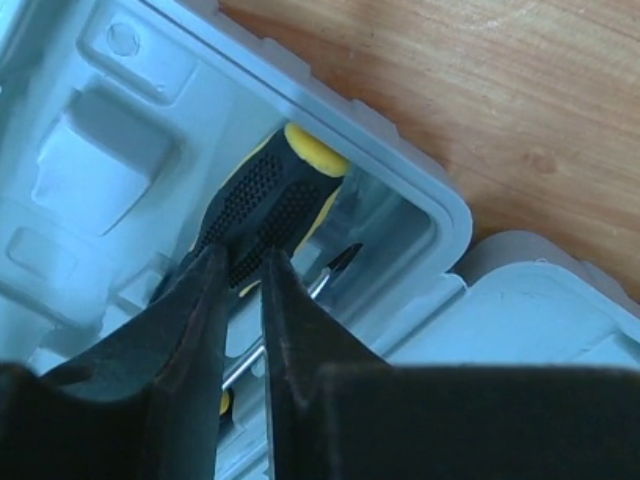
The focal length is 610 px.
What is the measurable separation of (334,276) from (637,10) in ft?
0.314

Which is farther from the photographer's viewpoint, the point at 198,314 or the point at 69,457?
the point at 198,314

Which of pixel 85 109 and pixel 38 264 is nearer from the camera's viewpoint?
pixel 85 109

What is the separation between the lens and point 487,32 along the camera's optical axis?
141 mm

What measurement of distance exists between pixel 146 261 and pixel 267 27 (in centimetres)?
7.9

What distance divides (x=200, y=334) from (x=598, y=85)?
4.42 inches

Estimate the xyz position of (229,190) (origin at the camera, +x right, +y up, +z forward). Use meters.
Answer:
(-0.022, 0.012, 0.144)

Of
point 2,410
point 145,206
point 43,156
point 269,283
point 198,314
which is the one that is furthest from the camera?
point 145,206

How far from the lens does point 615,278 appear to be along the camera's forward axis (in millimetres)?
181

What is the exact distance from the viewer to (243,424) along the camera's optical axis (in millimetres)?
196

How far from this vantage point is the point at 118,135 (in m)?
0.149

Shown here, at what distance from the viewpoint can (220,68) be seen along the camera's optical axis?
0.407ft

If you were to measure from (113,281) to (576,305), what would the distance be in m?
0.134

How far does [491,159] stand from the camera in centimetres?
16.0

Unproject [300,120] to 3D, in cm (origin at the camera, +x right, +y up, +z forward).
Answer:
(-0.4, 2.6, 12.9)

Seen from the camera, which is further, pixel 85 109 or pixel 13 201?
pixel 13 201

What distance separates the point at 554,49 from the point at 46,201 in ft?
0.429

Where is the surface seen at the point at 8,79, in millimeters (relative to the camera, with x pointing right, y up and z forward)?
(-77, 39, 141)

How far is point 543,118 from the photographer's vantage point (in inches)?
6.01

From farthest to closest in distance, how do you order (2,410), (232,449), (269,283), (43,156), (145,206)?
1. (232,449)
2. (145,206)
3. (43,156)
4. (269,283)
5. (2,410)

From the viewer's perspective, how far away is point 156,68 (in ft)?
0.474

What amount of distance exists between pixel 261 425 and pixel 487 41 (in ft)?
0.429

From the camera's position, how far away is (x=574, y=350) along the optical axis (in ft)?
0.614
